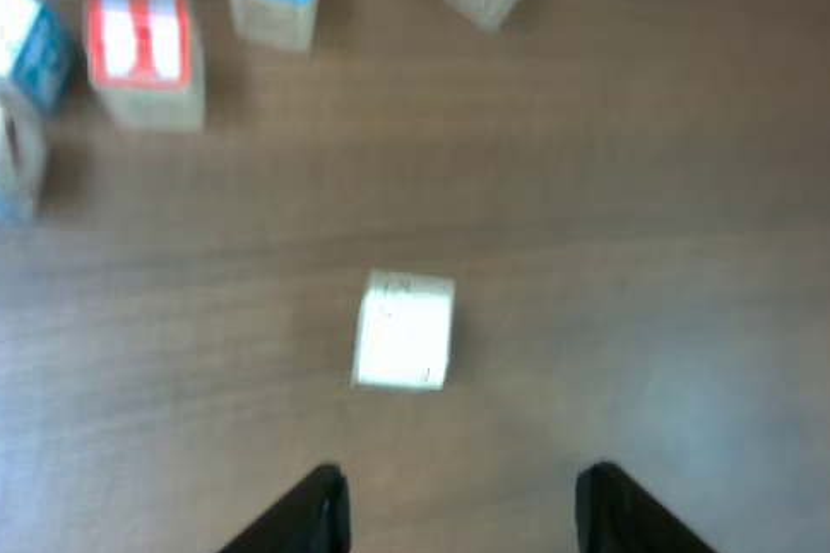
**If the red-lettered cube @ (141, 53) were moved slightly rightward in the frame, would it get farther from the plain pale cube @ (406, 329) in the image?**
no

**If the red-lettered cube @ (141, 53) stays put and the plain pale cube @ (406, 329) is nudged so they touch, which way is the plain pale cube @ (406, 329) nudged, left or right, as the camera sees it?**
left

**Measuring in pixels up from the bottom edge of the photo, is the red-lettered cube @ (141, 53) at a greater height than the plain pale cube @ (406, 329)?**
yes

